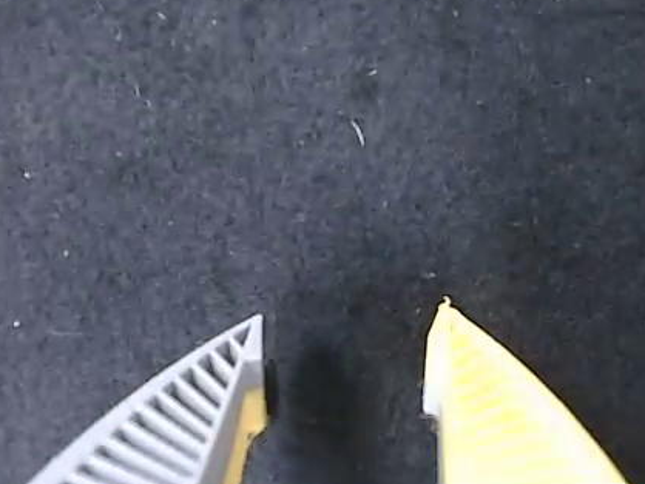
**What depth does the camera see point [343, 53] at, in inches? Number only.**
5.3

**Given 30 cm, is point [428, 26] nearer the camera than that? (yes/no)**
Yes

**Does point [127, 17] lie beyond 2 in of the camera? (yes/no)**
Yes

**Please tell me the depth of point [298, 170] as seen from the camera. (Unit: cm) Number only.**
13.3

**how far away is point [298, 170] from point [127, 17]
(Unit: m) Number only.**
0.048

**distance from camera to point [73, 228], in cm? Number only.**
14.0

